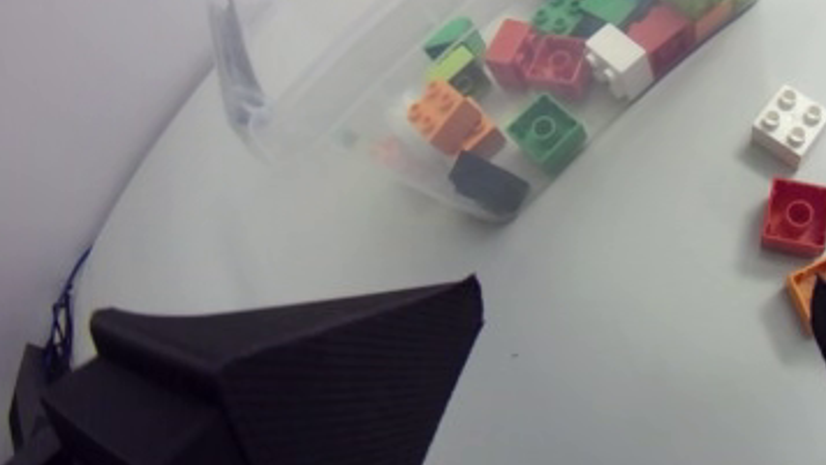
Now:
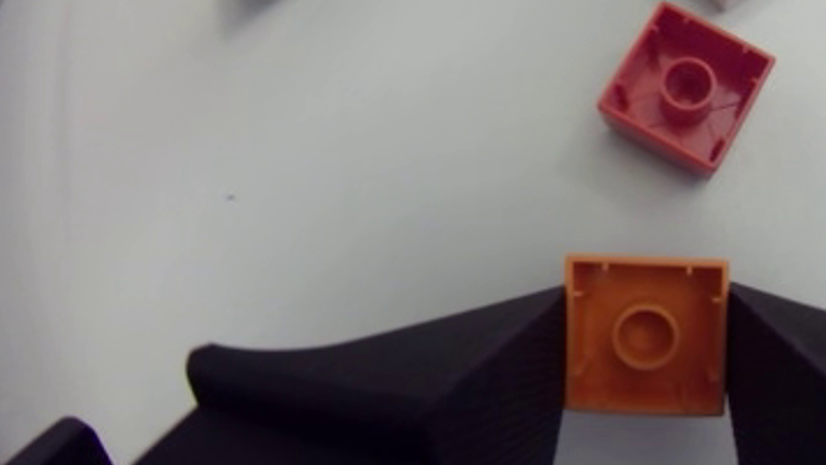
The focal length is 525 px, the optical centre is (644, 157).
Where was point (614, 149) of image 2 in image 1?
[766, 259]
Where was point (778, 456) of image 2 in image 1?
on the gripper
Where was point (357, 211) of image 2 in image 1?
[624, 338]
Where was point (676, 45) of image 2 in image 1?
[788, 196]
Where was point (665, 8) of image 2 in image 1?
[776, 179]
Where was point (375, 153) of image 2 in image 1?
[627, 302]
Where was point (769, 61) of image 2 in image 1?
out of view
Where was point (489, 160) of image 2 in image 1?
[701, 286]
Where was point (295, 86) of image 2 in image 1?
[546, 277]
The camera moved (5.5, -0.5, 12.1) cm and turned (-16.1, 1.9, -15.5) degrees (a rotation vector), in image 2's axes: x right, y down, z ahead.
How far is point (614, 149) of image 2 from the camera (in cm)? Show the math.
In image 1: (766, 259)
Lens distortion: small
With the camera's turn undone = (766, 259) rotated by (16.1, -1.9, 15.5) degrees = (734, 137)
Parallax in x = 734 − 614 = 120 px
Pixels from centre = 734 − 644 = 90 px
Depth = (focal length × move right − pixels from centre × move ahead) / parallax = (525 × 5.5 − 90 × 12.1) / 120 = (2887.5 − 1089) / 120 = 1798.5 / 120 = 15.0 cm
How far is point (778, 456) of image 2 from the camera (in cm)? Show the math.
In image 1: it moves with the camera, so can't triangulate
Estimated depth ≈ 6.3 cm
